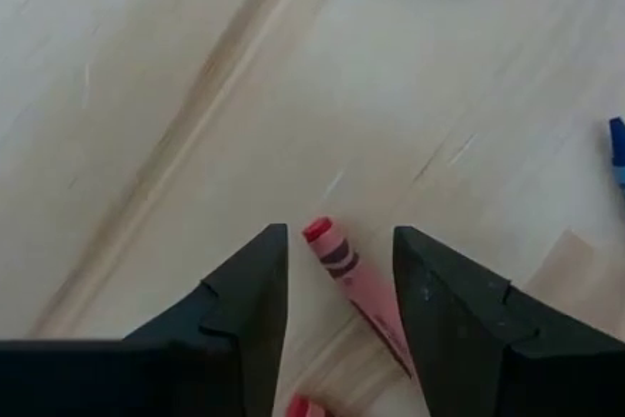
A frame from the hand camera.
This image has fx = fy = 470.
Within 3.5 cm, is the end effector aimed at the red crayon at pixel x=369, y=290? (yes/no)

yes

